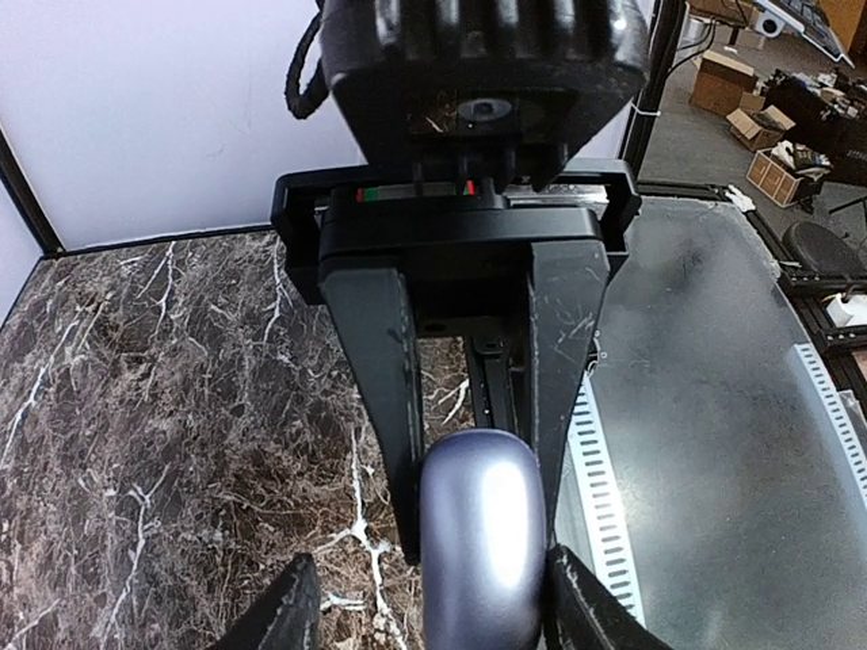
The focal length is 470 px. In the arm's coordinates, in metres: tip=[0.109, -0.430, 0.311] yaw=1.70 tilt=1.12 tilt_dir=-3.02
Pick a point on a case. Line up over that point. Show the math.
Case: pixel (484, 543)
Going straight down, the gripper lands at: (433, 572)
Gap right in the image ≈ 0.010 m
Gap up in the image ≈ 0.003 m
Image right, in the arm's axes = (cos(yaw), sin(yaw)) = (cos(1.70), sin(1.70)) = (-0.129, 0.992)
Image up, in the arm's axes = (-sin(yaw), cos(yaw)) = (-0.992, -0.129)
Move = gap right * image right + gap up * image up = 0.010 * (-0.129, 0.992) + 0.003 * (-0.992, -0.129) = (-0.004, 0.010) m
New position = tip + move = (0.109, -0.430) + (-0.004, 0.010) = (0.105, -0.420) m
Length of the move = sqrt((-0.004)^2 + 0.010^2) = 0.011 m
Lined up before the move (within 0.02 m)? 0.011 < 0.02, so yes
